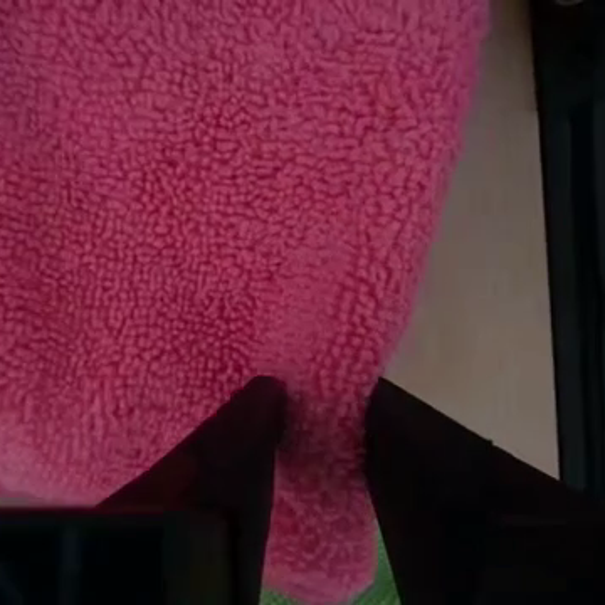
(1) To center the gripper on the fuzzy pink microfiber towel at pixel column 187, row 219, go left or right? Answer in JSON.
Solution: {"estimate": "left"}
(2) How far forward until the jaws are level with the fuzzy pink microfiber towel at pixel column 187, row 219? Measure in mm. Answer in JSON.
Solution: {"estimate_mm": 12}
